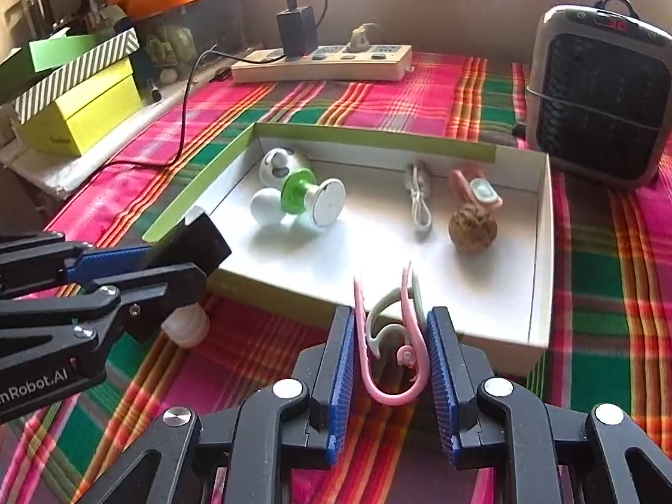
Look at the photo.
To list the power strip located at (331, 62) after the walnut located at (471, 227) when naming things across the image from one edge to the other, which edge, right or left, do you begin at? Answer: Right.
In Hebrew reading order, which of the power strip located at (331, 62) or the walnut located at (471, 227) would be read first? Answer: The walnut.
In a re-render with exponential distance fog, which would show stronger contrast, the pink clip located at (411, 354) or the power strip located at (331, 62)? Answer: The pink clip.
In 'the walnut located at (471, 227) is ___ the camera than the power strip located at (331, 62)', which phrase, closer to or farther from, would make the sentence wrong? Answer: Farther from.
